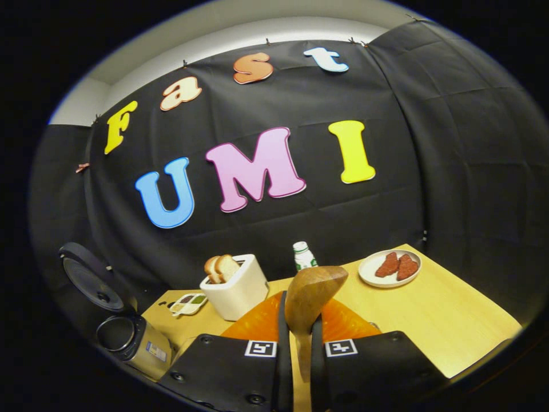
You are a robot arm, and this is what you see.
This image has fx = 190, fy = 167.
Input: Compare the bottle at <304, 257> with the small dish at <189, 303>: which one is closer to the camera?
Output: the bottle
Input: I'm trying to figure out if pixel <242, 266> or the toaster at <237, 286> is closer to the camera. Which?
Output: the toaster at <237, 286>
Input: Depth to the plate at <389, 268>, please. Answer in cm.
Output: 44.9 centimetres
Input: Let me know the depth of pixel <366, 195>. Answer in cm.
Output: 72.0 centimetres
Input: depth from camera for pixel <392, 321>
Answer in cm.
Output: 25.9 centimetres
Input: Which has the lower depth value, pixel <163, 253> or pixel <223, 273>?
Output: pixel <223, 273>
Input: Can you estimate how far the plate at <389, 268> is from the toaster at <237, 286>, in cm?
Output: 44.8 centimetres
